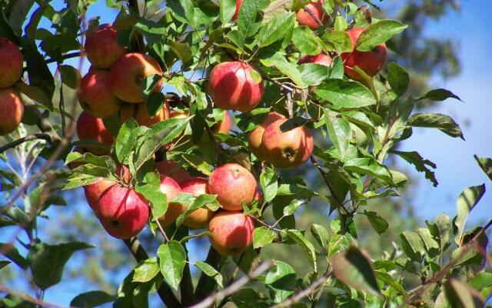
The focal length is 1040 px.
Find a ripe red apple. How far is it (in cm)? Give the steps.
Pixel: (235, 86)
Opposite edges: (209, 77), (261, 95)
Span in the image = √((261 - 209)² + (95 - 77)²) = 55 px
True span ≈ 6.7 cm
Depth = focal length · true span / span in the image = 1040 · 6.7 / 55 = 126.7 cm
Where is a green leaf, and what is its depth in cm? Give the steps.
Pixel: (51, 261)
Opposite edges: (33, 276), (80, 242)
Span in the image = √((80 - 33)² + (276 - 242)²) = 58 px
True span ≈ 8.0 cm
Depth = focal length · true span / span in the image = 1040 · 8.0 / 58 = 143.4 cm
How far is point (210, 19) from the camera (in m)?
1.287
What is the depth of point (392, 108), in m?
1.416
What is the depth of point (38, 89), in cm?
128.3
